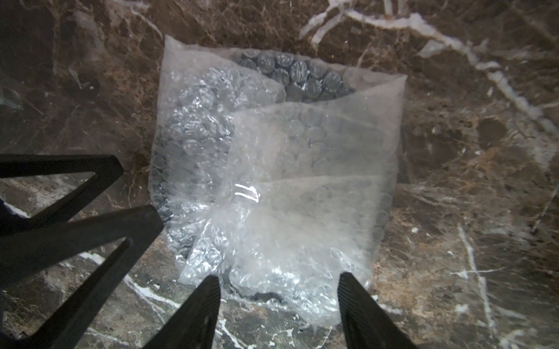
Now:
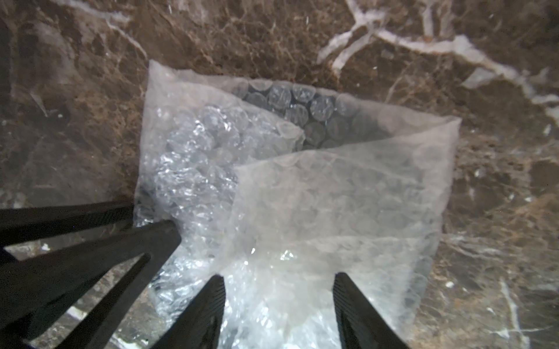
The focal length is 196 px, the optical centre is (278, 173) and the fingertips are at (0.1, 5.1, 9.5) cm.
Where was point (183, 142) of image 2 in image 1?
[191, 99]
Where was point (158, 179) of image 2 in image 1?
[171, 131]
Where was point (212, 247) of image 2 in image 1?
[212, 192]
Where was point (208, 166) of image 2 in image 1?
[210, 122]
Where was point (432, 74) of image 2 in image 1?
[393, 46]
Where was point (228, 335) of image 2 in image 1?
[226, 266]
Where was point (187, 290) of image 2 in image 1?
[192, 227]
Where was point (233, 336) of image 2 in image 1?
[231, 266]
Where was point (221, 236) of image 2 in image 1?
[220, 181]
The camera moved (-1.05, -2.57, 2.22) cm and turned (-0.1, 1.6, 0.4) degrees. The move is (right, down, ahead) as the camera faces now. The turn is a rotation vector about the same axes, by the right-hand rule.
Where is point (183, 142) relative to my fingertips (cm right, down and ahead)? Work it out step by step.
Match in image 1: (191, 99)
Lens distortion: small, but non-square pixels can throw off triangulation
Depth: about 9.7 cm
Right of the camera = (x - centre x) * depth / focal length = (183 - 278) * 9.7 / 196 = -4.7 cm
Down from the camera = (y - centre y) * depth / focal length = (142 - 173) * 9.7 / 196 = -1.5 cm
Offset = (right, down, depth) - fingertips = (-4.7, -1.5, 9.7) - (0.1, 5.1, 9.5) = (-4.8, -6.6, 0.2) cm
Between the fingers? no
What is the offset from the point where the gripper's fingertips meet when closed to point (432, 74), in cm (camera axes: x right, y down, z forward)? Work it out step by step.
Match in image 1: (393, 46)
Lens distortion: small
Corrected for the turn = (393, 46) rotated by (0.1, -1.6, -0.4) degrees = (385, 47)
Shift in x = 385 - 432 = -47 px
Pixels from centre = 385 - 278 = 107 px
Depth = (focal length * move right - pixels from centre * move ahead) / shift = (196 * (-1.05) - 107 * 2.22) / (-47) = (-205.8 - 237.54) / (-47) = -443.34 / (-47) = 9.4 cm
Right of the camera: about 7.4 cm
Down from the camera: about -4.4 cm
Offset = (right, down, depth) - fingertips = (7.4, -4.4, 9.4) - (0.1, 5.1, 9.5) = (7.3, -9.5, -0.1) cm
Between the fingers? no
